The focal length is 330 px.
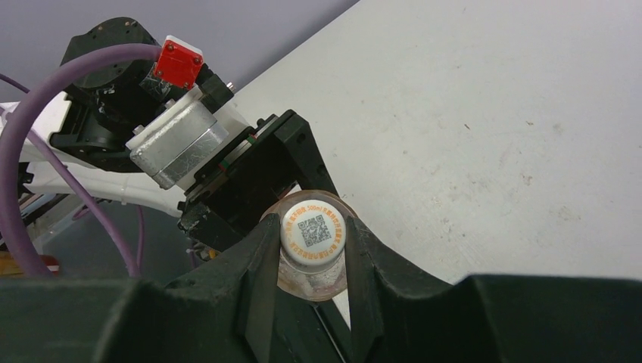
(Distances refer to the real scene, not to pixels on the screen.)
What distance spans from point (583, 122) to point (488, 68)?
6.77 inches

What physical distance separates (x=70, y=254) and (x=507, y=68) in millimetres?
974

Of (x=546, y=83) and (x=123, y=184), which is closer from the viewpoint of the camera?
(x=123, y=184)

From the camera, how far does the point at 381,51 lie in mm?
664

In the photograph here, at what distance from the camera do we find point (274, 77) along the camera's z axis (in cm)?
73.1

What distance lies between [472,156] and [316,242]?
0.472 metres

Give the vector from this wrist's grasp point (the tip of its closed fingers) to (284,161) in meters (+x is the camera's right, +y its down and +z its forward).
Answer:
(-0.022, -0.032, 0.087)

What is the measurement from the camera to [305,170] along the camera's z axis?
229 mm

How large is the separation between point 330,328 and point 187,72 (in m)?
0.458

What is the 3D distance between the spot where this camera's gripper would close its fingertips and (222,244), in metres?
0.091

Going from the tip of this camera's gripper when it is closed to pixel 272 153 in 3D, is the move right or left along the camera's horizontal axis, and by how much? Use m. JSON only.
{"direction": "left", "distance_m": 0.028}

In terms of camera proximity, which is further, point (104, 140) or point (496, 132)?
point (496, 132)

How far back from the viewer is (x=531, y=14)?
587mm

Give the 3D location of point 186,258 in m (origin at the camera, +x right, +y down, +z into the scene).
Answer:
(-0.254, 0.149, 0.631)

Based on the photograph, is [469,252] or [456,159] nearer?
[469,252]

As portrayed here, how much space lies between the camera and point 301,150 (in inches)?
8.67

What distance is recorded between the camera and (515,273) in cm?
45.5

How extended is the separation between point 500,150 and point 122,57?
0.531 meters

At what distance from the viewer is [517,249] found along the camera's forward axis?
18.28 inches

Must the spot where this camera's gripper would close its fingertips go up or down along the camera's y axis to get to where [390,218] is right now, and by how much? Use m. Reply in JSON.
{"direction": "down", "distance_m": 0.043}

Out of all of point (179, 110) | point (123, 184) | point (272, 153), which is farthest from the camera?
point (123, 184)

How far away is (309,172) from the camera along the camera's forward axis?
0.232 m

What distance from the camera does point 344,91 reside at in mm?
658

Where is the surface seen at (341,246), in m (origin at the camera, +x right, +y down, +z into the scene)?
(0.010, 0.028, 0.139)

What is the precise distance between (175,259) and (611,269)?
0.696 m

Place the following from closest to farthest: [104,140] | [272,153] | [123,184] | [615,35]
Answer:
[272,153], [104,140], [123,184], [615,35]

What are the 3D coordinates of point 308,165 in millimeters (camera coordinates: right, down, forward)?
(-7, -11, 229)
